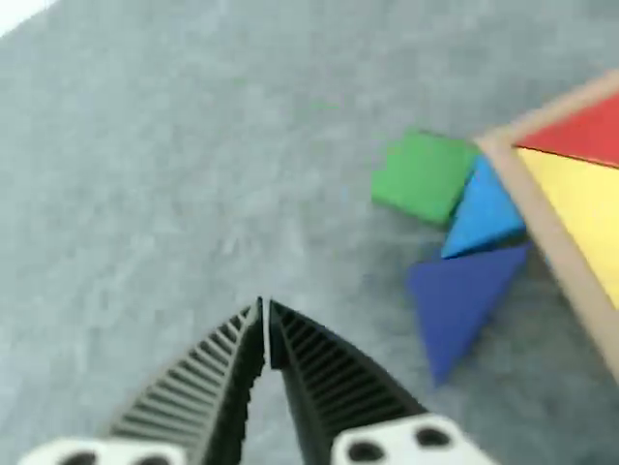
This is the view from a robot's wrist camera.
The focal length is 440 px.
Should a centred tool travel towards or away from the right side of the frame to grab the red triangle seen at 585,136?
Towards.
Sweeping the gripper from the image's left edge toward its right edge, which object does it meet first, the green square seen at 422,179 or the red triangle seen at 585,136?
The green square.
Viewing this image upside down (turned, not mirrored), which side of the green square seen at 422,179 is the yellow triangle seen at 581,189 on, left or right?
Left.
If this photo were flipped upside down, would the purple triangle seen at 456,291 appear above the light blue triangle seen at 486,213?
Yes.
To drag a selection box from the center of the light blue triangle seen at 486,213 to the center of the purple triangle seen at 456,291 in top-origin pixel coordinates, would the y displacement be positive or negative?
Positive.
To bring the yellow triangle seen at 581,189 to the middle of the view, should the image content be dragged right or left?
Left.
